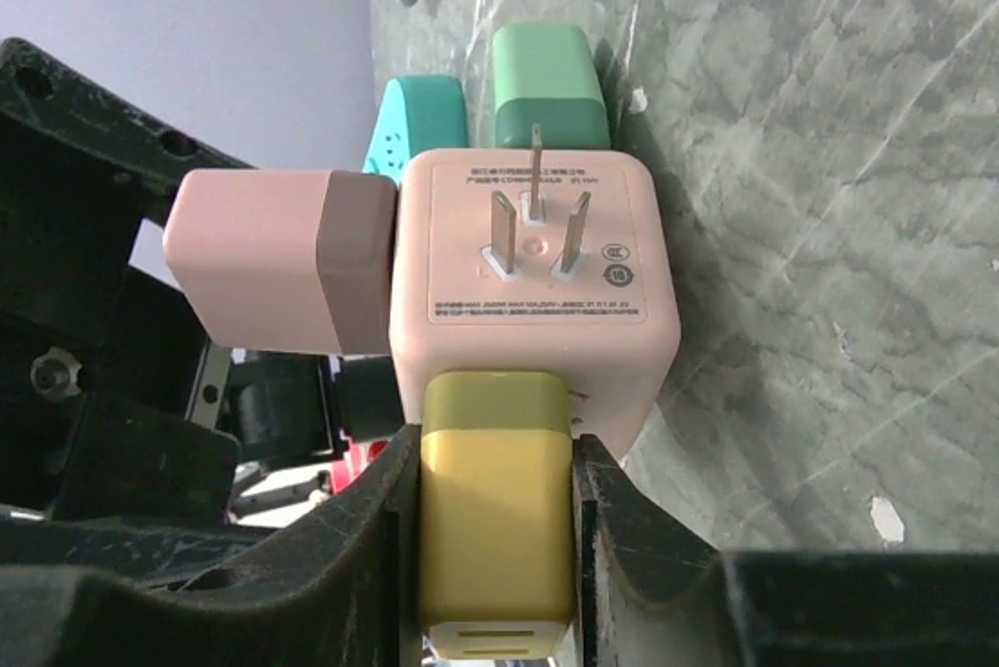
How much distance separates the camera from the pale pink cube socket adapter at column 277, row 253?
A) 9 cm
B) 14 cm
B
Width of the pale pink cube socket adapter at column 277, row 253 please.
A) 3 cm
B) 4 cm
B
Find the distance between the teal power strip at column 421, row 118 and the pale pink cube socket adapter at column 277, row 253.
A) 160 cm
B) 41 cm
C) 81 cm
D) 21 cm
D
